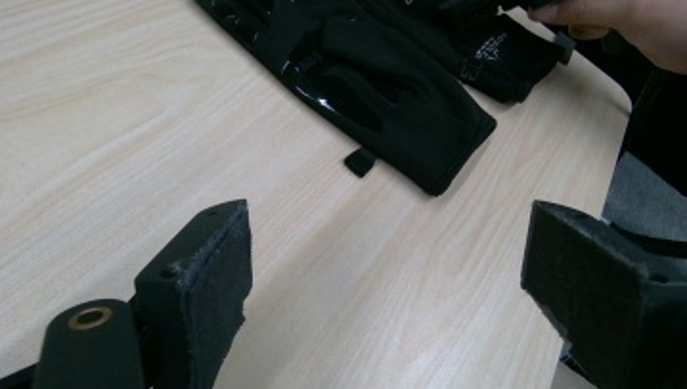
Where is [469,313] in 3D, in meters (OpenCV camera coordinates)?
(0.063, 0.059, 0.203)

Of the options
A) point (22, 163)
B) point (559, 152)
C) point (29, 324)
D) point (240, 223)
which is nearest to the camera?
point (240, 223)

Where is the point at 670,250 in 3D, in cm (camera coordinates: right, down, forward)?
(95.7, 16.2, 118.0)

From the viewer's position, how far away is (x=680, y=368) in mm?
66

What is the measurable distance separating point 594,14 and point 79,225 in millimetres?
328

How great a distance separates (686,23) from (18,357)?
387 mm

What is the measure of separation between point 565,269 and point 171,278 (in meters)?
0.08

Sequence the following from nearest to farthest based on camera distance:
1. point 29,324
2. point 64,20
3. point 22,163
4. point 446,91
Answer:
1. point 29,324
2. point 22,163
3. point 64,20
4. point 446,91

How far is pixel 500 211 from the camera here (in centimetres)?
24.6

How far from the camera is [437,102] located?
25.3 centimetres

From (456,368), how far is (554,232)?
0.395 ft

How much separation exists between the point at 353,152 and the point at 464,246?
0.08 meters

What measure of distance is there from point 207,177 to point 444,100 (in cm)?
14.9

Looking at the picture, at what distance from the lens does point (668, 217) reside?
4.636 ft

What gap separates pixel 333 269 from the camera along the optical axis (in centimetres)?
19.1

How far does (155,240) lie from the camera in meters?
0.17

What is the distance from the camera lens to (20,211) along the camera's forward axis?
159 mm

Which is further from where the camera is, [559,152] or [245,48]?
[559,152]

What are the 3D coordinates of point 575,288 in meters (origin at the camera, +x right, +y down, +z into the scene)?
(0.046, 0.019, 0.081)

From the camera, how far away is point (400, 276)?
0.658 feet

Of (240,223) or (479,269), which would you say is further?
(479,269)

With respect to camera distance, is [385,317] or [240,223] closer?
[240,223]

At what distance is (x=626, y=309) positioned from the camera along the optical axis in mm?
68
